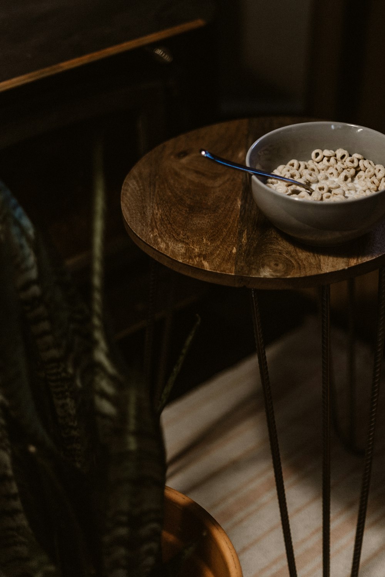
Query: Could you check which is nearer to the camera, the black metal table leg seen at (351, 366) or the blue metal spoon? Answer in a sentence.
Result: Of the black metal table leg seen at (351, 366) and the blue metal spoon, the lower depth value goes to the blue metal spoon.
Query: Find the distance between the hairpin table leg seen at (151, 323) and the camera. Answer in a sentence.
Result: The range from the camera to the hairpin table leg seen at (151, 323) is 106.9 centimeters.
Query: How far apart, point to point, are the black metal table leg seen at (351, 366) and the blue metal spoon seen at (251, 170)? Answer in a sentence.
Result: The distance of the black metal table leg seen at (351, 366) from the blue metal spoon seen at (251, 170) is about 39.8 centimeters.
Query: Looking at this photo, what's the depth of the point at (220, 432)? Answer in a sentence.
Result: The point at (220, 432) appears at a camera distance of 129.0 centimeters.
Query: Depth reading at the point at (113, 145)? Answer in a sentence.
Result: Looking through the camera, the point at (113, 145) is about 127.3 centimeters away.
